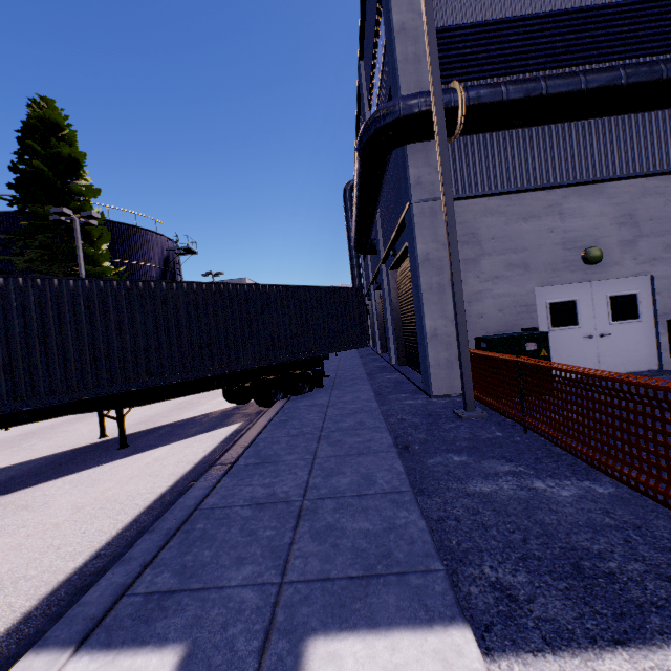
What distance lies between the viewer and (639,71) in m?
7.14

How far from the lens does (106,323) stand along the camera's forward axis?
277 inches

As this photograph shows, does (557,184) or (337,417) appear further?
(557,184)

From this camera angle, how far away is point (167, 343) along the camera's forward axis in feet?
25.8

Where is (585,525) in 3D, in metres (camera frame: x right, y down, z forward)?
(2.29, 1.74, 3.07)

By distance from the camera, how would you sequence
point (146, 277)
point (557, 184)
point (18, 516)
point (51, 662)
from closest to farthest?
point (51, 662)
point (18, 516)
point (557, 184)
point (146, 277)

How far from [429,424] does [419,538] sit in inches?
151

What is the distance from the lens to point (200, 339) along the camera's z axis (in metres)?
8.48

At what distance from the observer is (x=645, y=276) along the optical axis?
8.74 metres

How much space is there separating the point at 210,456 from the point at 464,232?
803 cm

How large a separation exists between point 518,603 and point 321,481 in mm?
2396

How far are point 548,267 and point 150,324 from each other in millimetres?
9951

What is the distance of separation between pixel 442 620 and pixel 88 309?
7.74 metres

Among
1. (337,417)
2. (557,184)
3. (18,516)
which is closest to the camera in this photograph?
(18,516)

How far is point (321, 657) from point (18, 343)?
717cm

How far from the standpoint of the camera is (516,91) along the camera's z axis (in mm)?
7238

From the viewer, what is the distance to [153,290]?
25.5 feet

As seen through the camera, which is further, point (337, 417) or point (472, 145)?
point (472, 145)

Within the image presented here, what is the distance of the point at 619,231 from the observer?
8.64 m

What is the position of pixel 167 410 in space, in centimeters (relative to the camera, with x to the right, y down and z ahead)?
(-595, 265, 1186)

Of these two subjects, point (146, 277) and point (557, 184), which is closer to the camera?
point (557, 184)

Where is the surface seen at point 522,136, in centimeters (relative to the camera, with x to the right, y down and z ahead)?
(485, -515, 870)

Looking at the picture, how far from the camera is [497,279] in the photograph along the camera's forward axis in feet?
28.8
